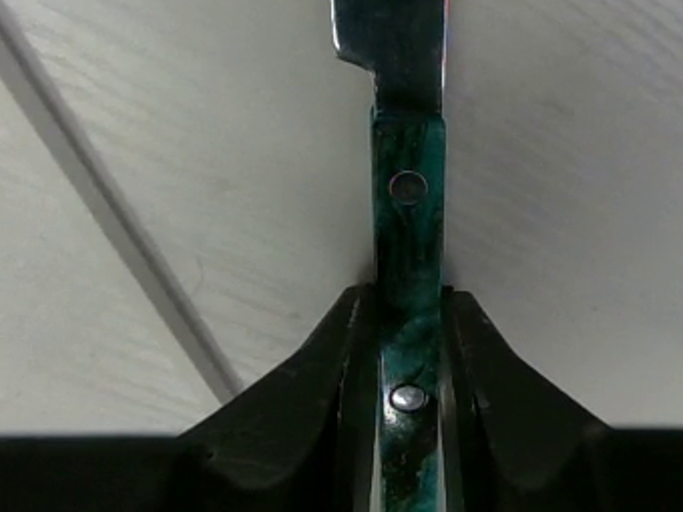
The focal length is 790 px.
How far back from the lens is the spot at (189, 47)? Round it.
12 cm

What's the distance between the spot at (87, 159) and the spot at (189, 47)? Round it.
3 cm

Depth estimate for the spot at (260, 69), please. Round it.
13 cm

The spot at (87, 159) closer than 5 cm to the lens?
no

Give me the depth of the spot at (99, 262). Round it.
14 cm

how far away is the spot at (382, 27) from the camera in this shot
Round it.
12 cm

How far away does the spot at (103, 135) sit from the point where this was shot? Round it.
13 cm

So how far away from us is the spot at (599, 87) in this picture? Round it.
13 cm

